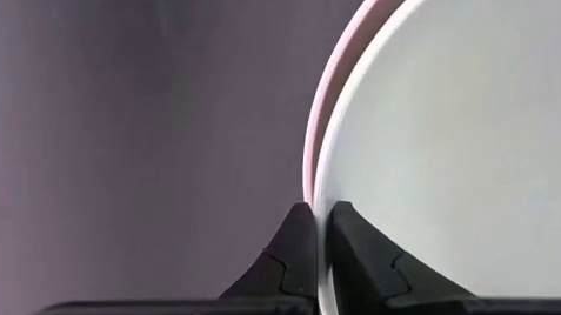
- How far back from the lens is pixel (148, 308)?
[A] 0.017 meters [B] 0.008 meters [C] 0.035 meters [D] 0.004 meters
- C
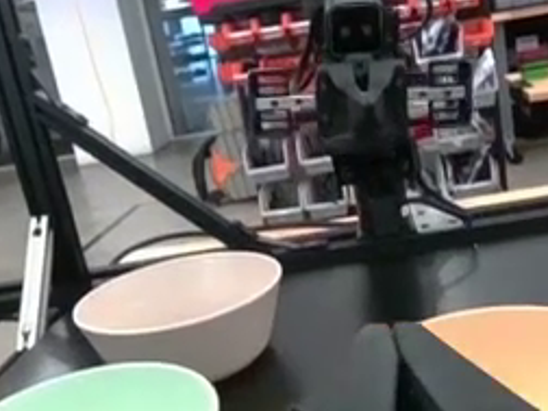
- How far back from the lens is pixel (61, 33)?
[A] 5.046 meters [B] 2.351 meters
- A
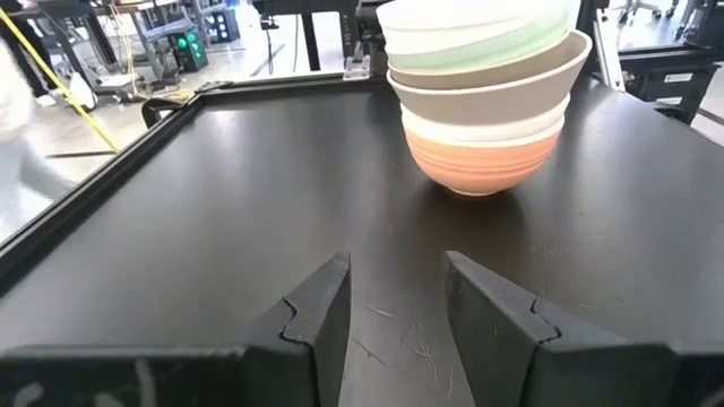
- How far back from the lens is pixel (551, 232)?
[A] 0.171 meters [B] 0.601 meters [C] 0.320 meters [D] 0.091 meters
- C
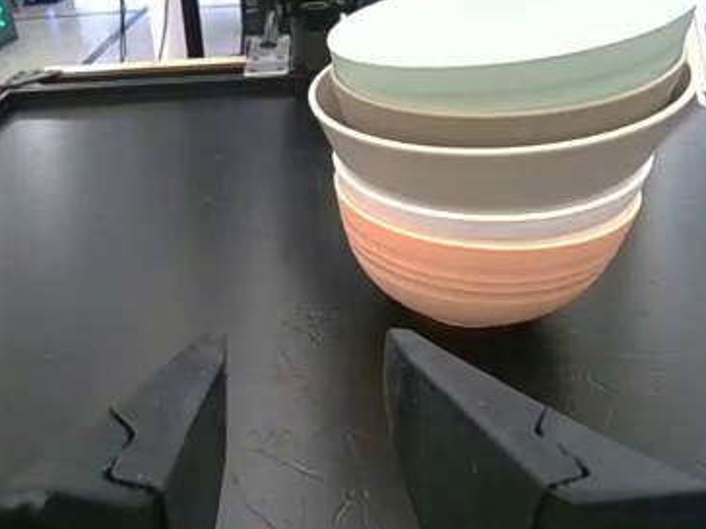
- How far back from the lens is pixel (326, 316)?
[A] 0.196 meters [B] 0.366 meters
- B
